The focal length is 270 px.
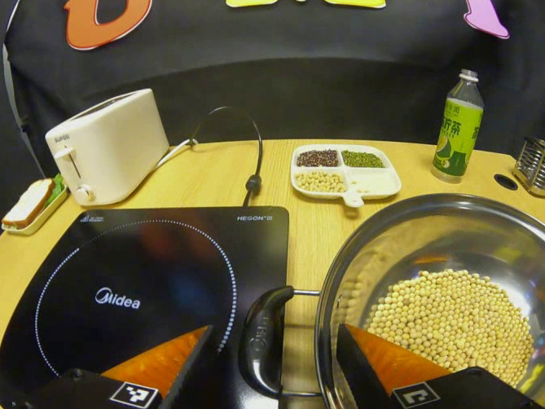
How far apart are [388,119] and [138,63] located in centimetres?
61.1

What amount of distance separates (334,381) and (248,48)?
0.61m

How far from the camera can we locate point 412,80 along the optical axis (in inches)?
18.75

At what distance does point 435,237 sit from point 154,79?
0.63m

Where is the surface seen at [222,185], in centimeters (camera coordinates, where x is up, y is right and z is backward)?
(3.4, -7.6, -39.3)

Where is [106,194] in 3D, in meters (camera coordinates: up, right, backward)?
(0.023, -0.263, -0.353)

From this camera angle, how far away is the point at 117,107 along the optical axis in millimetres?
330

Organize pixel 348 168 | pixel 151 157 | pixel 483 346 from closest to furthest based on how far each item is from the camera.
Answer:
pixel 483 346
pixel 348 168
pixel 151 157

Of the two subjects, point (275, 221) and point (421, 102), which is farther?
point (421, 102)

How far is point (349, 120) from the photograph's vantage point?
55.6cm

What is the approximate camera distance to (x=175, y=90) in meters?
0.52

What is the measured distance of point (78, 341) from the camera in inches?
5.25

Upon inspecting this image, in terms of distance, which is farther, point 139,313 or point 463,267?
point 463,267

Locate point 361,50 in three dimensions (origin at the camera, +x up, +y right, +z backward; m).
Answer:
(0.384, 0.186, -0.451)

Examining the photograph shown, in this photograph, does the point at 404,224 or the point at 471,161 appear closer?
the point at 404,224

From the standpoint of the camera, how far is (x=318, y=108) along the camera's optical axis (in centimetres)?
54.3

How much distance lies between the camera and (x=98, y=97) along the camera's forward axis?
0.51m

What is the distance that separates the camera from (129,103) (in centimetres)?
35.9

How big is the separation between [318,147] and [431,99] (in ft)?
1.14

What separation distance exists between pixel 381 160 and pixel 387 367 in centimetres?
37.6

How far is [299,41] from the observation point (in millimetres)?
450

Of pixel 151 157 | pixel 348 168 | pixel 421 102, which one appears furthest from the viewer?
pixel 421 102

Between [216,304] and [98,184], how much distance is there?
1.010ft
